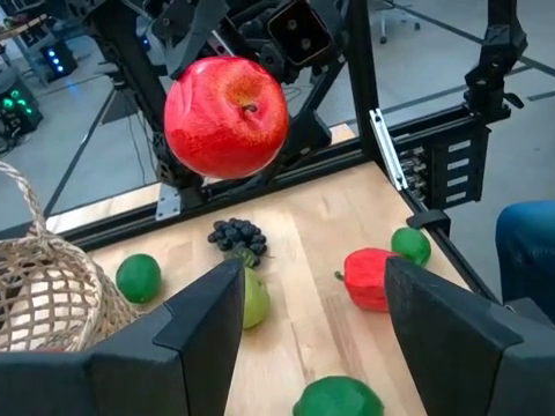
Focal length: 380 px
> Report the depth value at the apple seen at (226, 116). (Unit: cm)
22.0
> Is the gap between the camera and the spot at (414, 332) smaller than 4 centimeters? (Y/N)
N
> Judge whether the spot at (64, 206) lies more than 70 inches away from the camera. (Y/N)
Y
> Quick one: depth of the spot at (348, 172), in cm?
72.6
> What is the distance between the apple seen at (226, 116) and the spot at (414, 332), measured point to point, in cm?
16.9
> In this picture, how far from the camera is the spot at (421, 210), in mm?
594
